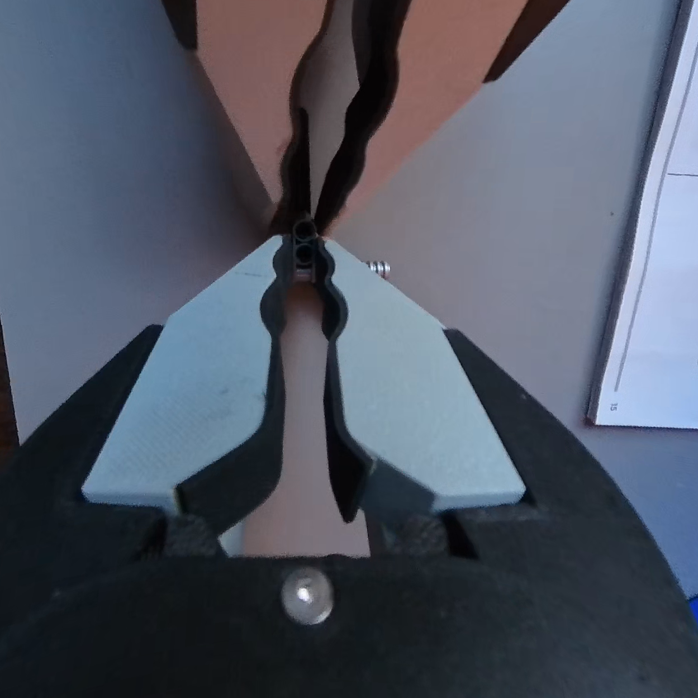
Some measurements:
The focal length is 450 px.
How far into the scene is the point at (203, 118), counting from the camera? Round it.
14 centimetres
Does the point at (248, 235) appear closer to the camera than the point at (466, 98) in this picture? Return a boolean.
false
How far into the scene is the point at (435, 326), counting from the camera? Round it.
10 centimetres
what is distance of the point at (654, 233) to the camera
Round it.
17 centimetres
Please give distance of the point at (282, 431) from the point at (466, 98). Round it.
8 centimetres
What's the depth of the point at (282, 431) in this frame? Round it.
8 centimetres
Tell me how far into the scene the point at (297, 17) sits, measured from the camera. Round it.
8 centimetres
